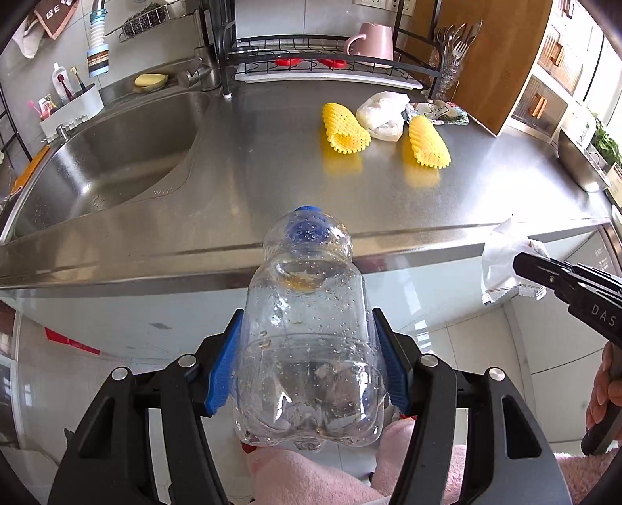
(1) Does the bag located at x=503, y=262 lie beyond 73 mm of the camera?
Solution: yep
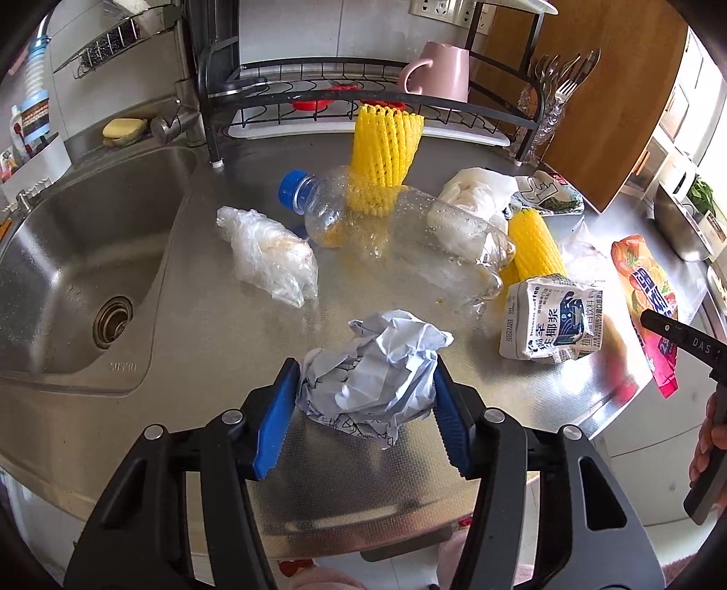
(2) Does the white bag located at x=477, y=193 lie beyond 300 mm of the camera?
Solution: nope
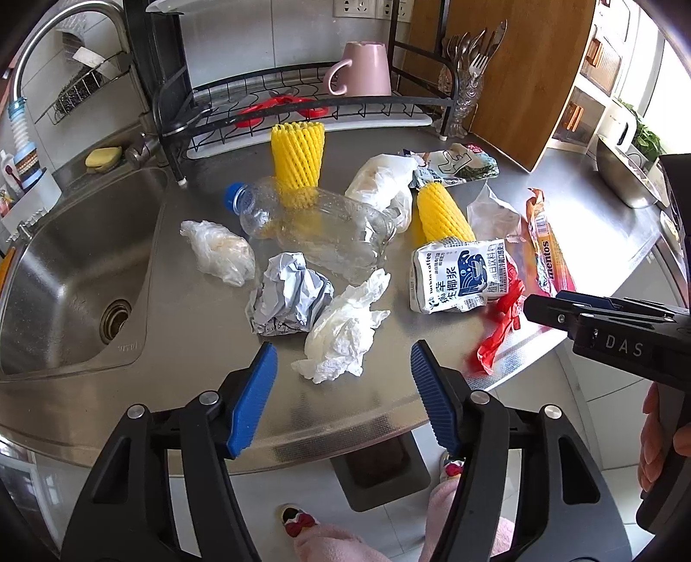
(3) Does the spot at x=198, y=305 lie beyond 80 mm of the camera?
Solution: yep
